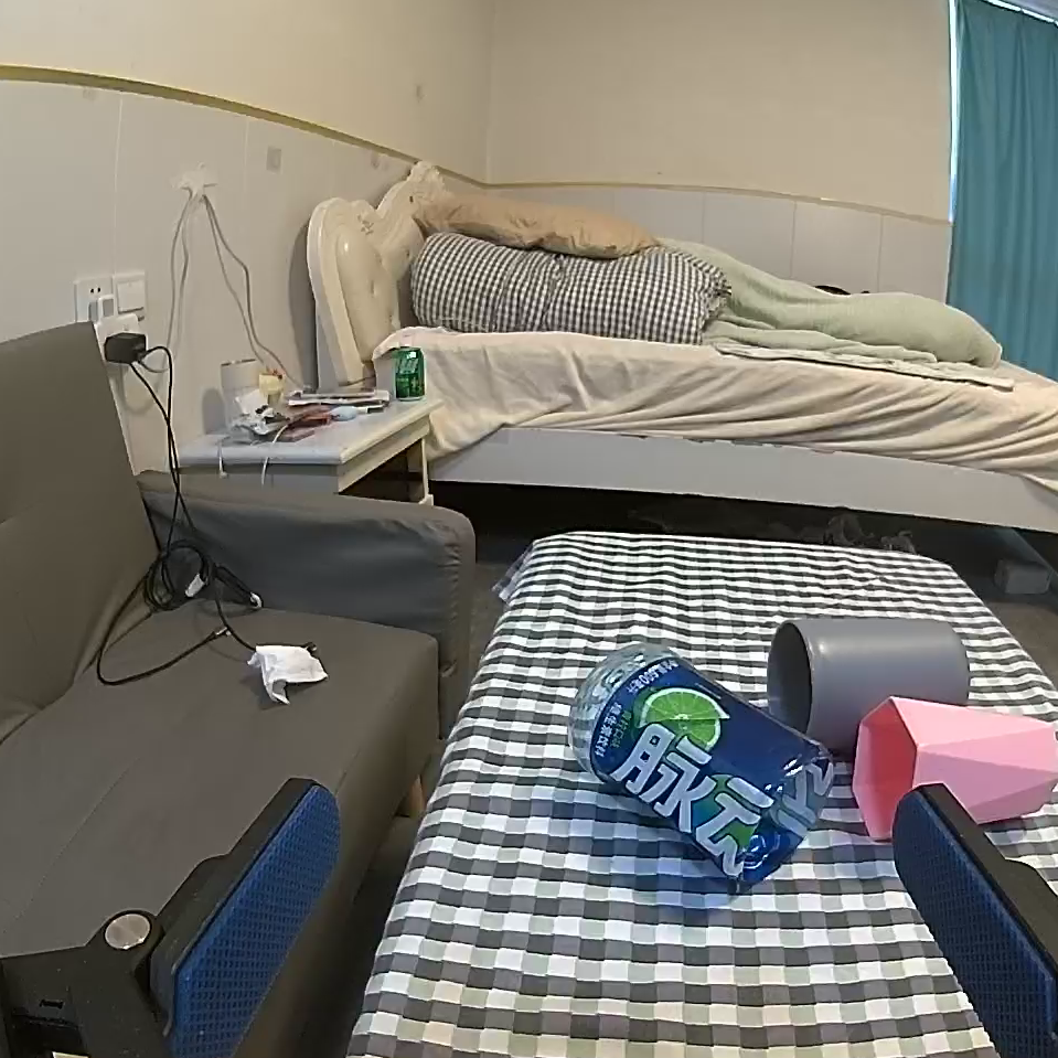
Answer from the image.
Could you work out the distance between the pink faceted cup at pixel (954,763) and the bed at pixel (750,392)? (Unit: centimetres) ~134.0 cm
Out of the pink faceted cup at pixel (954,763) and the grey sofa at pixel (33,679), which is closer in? The pink faceted cup is closest.
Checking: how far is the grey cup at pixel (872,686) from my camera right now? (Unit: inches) It's about 12.8 in away.
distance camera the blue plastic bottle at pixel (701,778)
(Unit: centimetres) Estimated at 26.2 cm.
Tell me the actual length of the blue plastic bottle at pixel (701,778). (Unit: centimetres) Roughly 12.2 cm.
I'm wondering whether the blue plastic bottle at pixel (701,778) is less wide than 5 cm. No
